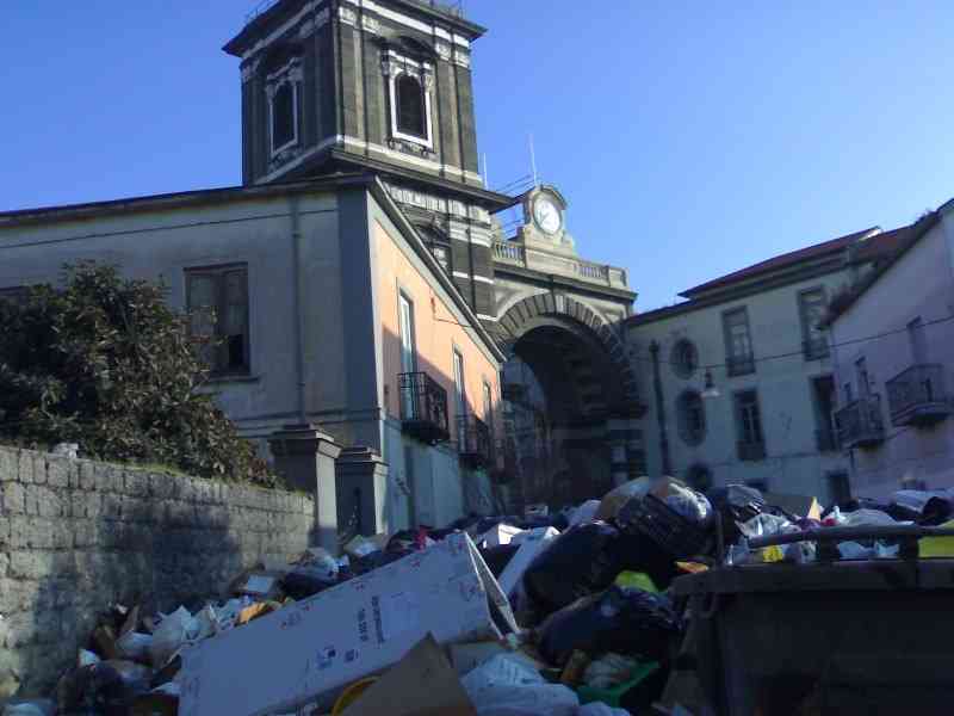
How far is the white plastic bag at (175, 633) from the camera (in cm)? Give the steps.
Edges: (191, 613), (151, 661)
True span ≈ 38.7 cm
Span in the image = sqrt((191 - 151)^2 + (661 - 613)^2) = 62 px
Focal length ≈ 1030 px
Distance from the camera = focal length * true span / span in the image = 1030 * 38.7 / 62 = 642.9 cm
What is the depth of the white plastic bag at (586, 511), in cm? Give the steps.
Edges: (568, 527), (600, 501)
True span ≈ 34.8 cm
Span in the image = sqrt((600 - 568)^2 + (527 - 501)^2) = 41 px
Distance from the camera = focal length * true span / span in the image = 1030 * 34.8 / 41 = 874.2 cm
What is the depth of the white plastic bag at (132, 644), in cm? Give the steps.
Edges: (117, 645), (151, 645)
True span ≈ 21.1 cm
Span in the image = 151 - 117 = 34 px
Distance from the camera = focal length * true span / span in the image = 1030 * 21.1 / 34 = 639.2 cm
